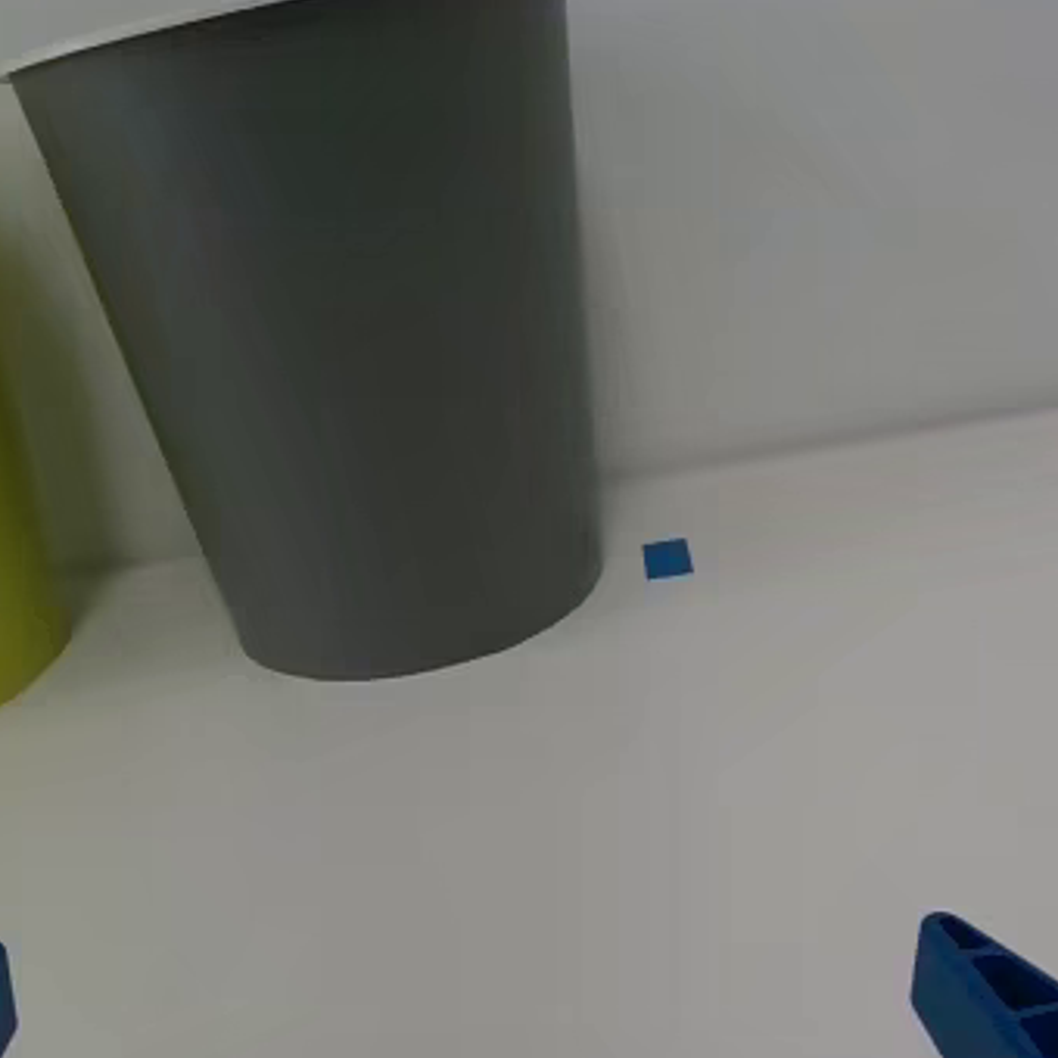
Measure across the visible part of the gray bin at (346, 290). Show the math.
Real size ~ 16.4 cm
Opposite edges: (134, 377), (579, 288)
Size in the image = sqrt((579 - 134)**2 + (377 - 288)**2) = 454 px
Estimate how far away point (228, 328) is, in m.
0.400
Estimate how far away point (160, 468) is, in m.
0.613
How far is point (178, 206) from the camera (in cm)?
38.1
